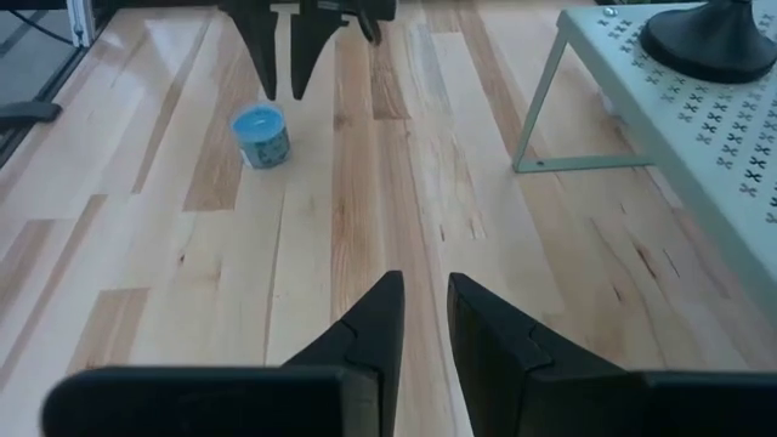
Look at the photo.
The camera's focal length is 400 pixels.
**Question:** To center the black holder located at column 705, row 40 on the gripper's axis, what sideways and vertical motion is required?
**Answer:** 6.4 inches right, 2.8 inches up

**Question:** Give me the fingertip distance to the blue holder located at column 257, row 123.
**Answer:** 12.1 inches

**Question:** In gripper-forward terms, how far away is the black holder located at column 705, row 40 from the tips?
**Answer:** 5.5 inches

